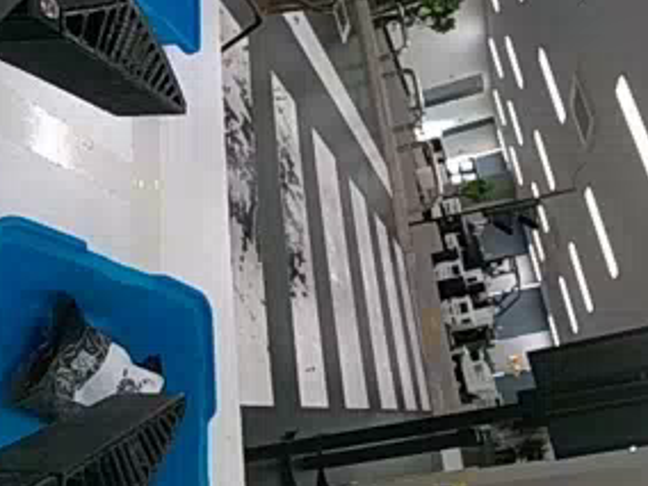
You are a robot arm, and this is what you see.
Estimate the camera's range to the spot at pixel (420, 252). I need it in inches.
Depth: 304.9 inches.
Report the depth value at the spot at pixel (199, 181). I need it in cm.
The depth is 70.5 centimeters.
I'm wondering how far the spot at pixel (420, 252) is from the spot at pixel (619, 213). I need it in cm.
Estimated: 299.2 centimeters.
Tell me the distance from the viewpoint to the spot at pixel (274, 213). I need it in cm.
Close to 297.2 centimeters.
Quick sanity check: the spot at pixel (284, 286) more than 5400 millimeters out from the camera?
No.
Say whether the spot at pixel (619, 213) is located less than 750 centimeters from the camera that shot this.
Yes.
